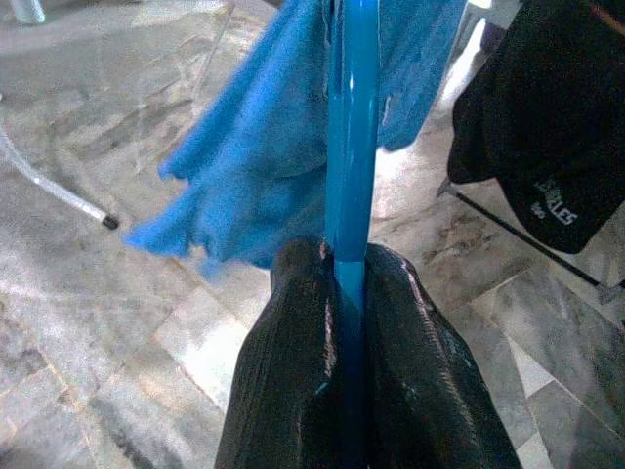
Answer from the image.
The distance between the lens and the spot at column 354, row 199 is 76 mm.
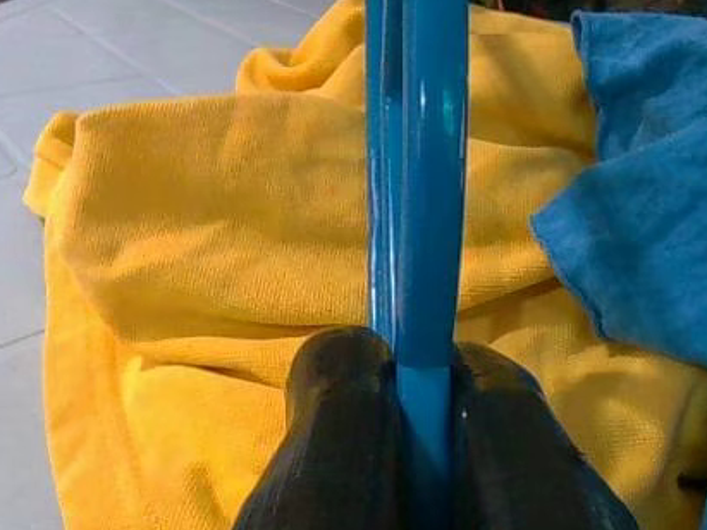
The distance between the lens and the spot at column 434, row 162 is 78 mm.
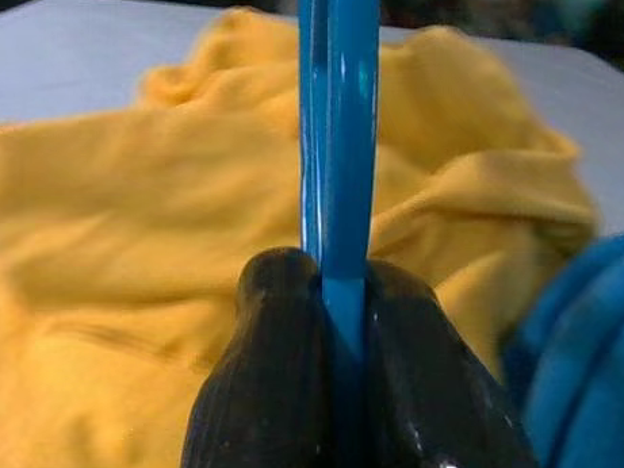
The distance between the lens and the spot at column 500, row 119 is 211 mm.
